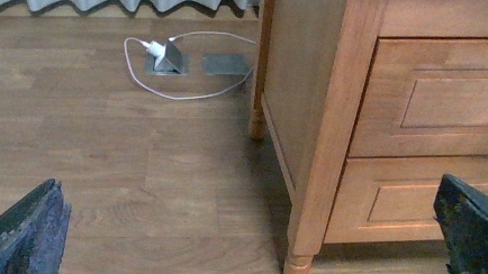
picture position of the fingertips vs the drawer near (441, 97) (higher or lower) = lower
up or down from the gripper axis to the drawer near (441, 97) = down
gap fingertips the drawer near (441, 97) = 17 inches
